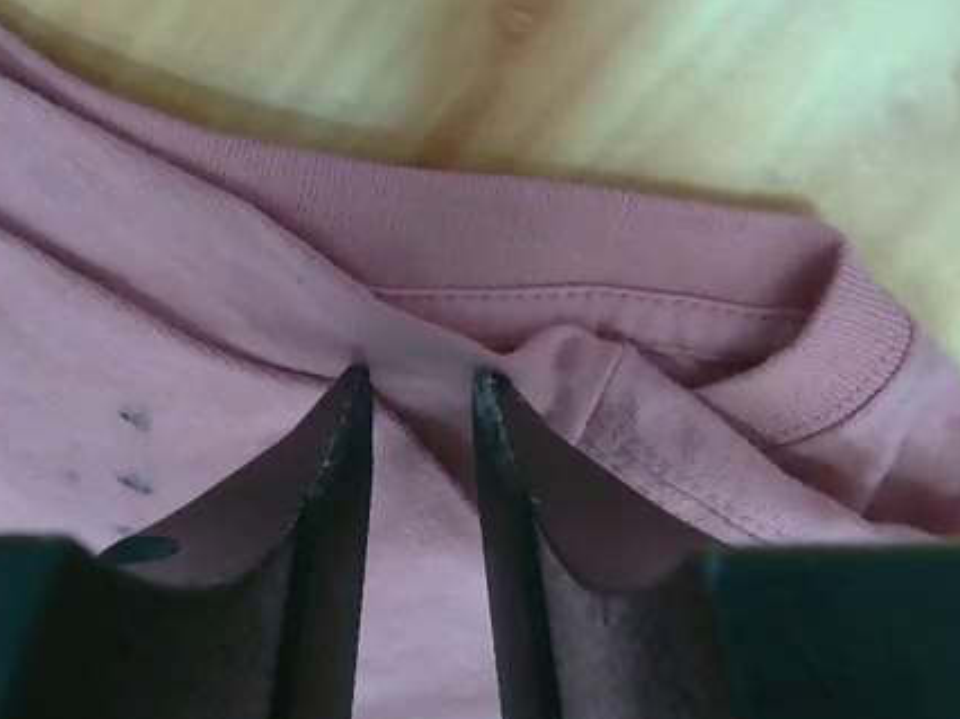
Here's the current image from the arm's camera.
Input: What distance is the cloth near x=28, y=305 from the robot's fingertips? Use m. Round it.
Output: 0.07
